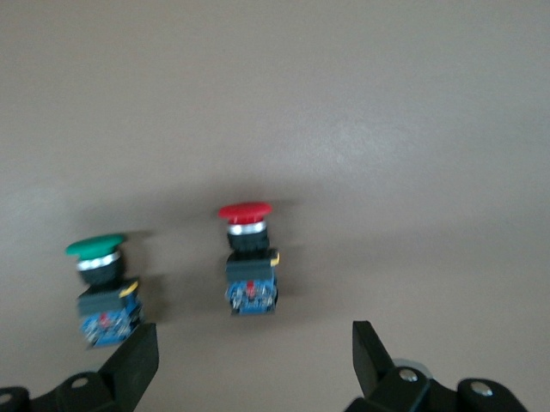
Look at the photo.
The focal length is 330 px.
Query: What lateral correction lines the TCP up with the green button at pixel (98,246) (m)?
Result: left 0.122 m
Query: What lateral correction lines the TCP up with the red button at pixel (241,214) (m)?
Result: left 0.014 m
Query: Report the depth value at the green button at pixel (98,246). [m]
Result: about 0.247 m
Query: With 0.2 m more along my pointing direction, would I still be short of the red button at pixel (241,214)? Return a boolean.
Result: false
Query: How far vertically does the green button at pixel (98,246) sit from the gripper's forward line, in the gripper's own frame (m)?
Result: up 0.020 m
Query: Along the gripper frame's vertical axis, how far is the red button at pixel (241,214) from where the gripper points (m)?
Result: up 0.046 m
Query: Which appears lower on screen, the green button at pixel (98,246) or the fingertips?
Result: the fingertips
